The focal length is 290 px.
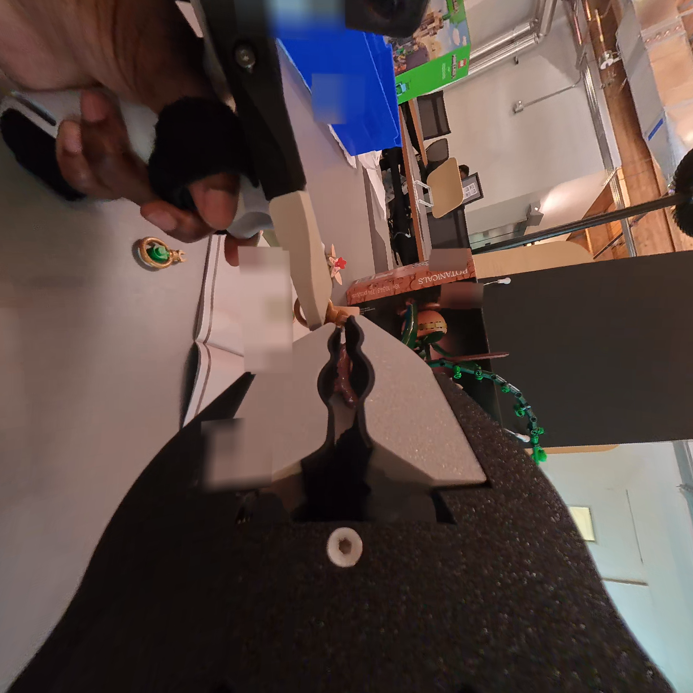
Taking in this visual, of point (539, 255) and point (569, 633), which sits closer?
point (569, 633)

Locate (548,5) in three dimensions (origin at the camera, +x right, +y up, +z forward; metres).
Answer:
(2.648, 4.473, 3.819)

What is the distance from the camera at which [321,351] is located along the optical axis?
0.342ft

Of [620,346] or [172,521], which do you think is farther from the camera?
[620,346]

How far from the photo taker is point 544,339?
471mm

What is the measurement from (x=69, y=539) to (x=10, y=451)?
45 millimetres

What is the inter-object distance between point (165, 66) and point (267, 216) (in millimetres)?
53

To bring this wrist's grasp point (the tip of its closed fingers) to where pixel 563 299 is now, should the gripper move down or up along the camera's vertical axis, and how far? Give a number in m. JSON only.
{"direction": "up", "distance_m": 0.067}

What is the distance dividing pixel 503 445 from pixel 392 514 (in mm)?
189

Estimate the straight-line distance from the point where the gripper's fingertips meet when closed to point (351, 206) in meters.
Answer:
0.487

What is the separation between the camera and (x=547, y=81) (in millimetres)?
4214

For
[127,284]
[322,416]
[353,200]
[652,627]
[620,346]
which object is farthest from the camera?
[652,627]

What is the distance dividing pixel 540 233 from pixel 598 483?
3973mm

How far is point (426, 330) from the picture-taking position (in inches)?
16.00

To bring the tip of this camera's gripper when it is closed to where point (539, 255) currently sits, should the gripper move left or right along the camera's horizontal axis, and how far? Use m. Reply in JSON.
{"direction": "right", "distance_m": 0.327}

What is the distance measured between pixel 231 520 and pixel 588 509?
17.510 ft

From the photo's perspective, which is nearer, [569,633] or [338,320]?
[569,633]

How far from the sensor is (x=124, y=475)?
14.6 centimetres

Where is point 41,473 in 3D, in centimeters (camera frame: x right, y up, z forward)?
(-12.6, -5.2, 12.0)

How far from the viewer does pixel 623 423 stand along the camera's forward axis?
0.439 m

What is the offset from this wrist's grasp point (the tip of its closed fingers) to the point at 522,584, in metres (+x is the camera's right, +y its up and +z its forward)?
(0.029, -0.047, -0.098)

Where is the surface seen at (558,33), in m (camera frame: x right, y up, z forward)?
(3.043, 4.486, 4.166)

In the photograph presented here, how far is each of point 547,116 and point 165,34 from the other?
19.714 feet

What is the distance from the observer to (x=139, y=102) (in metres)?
0.105

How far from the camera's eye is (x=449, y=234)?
2800mm

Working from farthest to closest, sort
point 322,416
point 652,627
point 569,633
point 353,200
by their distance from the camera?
1. point 652,627
2. point 353,200
3. point 322,416
4. point 569,633

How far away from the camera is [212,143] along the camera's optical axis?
9.8 cm
